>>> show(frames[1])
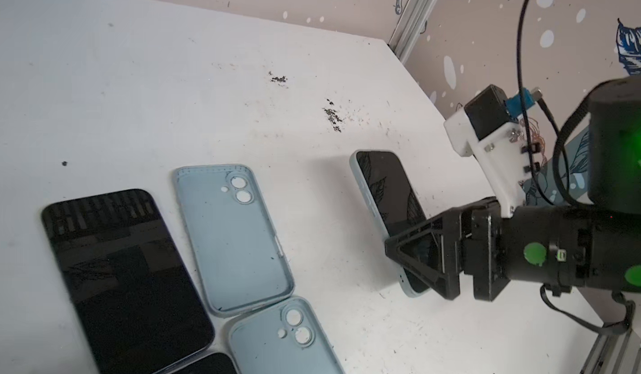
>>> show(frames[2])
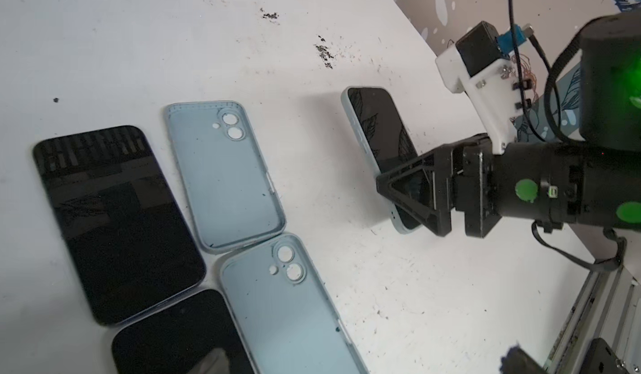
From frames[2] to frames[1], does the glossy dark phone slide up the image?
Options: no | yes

no

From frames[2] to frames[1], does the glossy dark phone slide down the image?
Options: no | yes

yes

